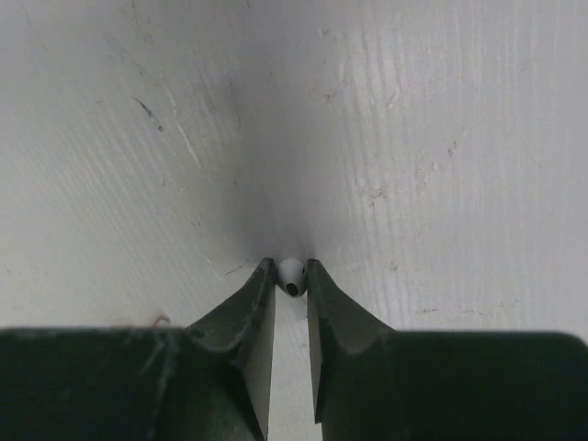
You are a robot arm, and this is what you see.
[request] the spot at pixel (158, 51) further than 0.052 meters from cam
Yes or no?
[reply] Yes.
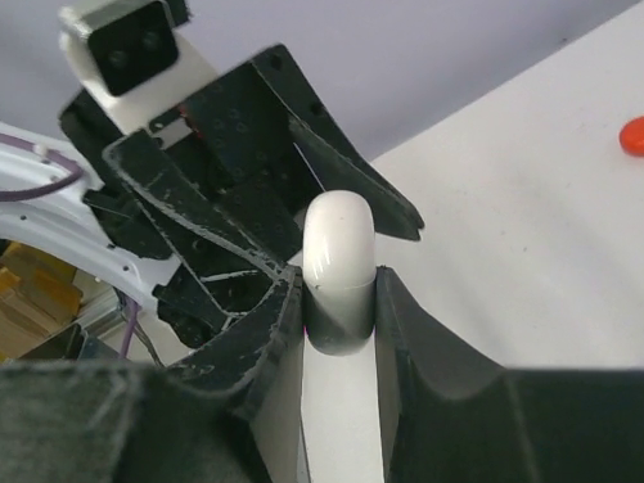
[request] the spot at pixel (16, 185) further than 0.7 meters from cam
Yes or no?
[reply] No.
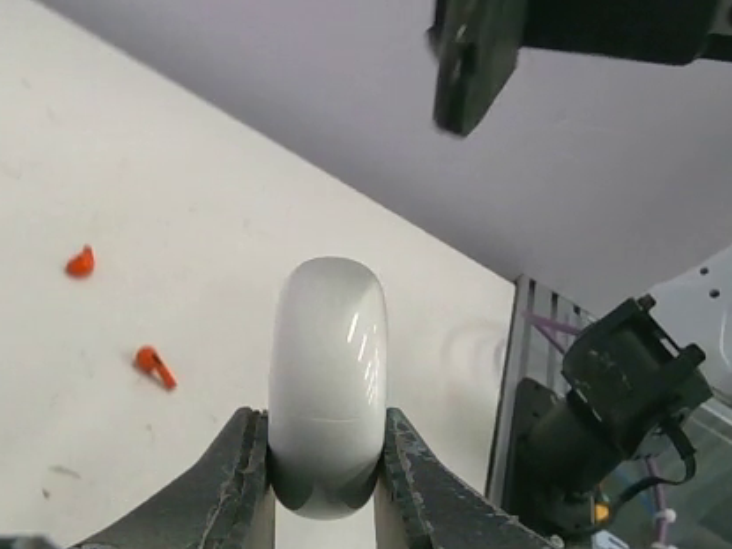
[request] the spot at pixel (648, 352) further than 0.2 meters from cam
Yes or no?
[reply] Yes.
